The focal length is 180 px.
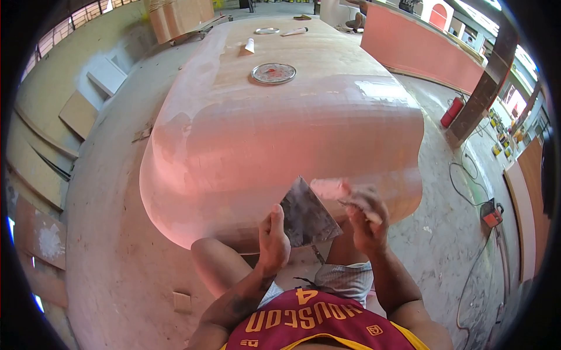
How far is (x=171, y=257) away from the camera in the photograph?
2.493 ft

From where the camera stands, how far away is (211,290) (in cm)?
38.0

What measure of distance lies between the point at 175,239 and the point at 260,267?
38.8cm

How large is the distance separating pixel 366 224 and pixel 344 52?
2.686 ft

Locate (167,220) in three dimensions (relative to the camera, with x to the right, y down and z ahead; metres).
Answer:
(-0.382, 0.163, 0.499)

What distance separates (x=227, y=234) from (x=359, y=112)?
536 mm

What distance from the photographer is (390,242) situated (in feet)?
2.690

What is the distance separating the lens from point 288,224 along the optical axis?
0.337m

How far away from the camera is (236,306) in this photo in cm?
27.5

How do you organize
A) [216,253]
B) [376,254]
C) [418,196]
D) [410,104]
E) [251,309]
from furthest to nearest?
[418,196] → [410,104] → [216,253] → [251,309] → [376,254]

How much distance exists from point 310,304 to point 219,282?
22.7cm

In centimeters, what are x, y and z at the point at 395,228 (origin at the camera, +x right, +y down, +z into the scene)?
(66.1, 32.5, 85.6)

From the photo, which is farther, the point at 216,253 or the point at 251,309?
the point at 216,253

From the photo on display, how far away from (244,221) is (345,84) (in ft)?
1.791

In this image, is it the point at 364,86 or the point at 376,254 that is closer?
the point at 376,254

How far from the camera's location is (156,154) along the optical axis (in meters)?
0.461

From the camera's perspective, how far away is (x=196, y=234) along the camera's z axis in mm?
489

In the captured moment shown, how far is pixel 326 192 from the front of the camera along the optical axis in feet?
0.802

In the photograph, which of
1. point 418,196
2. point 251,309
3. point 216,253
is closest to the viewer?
point 251,309

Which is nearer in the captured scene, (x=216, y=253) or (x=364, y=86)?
(x=216, y=253)

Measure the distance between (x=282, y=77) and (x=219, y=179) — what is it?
38.2 cm

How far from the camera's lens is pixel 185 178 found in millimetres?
485

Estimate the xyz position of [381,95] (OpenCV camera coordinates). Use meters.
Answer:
(0.346, -0.268, 0.508)
